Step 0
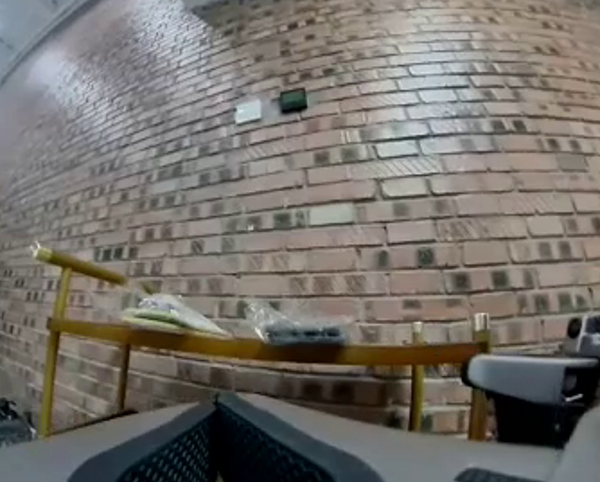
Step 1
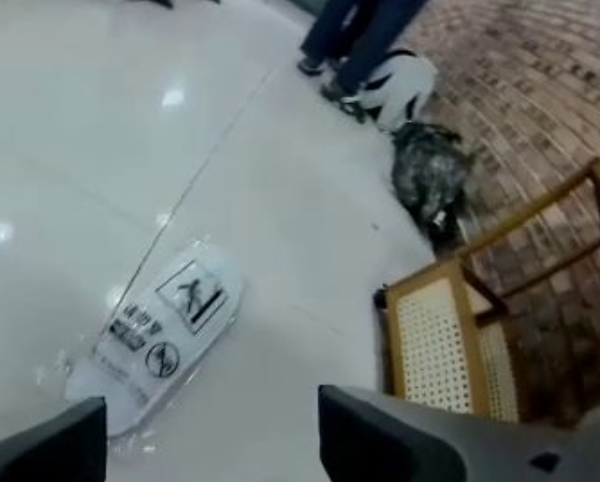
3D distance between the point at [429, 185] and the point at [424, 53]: 160.6 cm
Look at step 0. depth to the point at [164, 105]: 100.3 cm
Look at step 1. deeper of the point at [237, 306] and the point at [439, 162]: the point at [439, 162]
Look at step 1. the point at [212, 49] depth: 77.7 cm
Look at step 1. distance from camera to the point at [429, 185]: 76.5 cm
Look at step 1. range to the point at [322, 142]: 79.9 cm
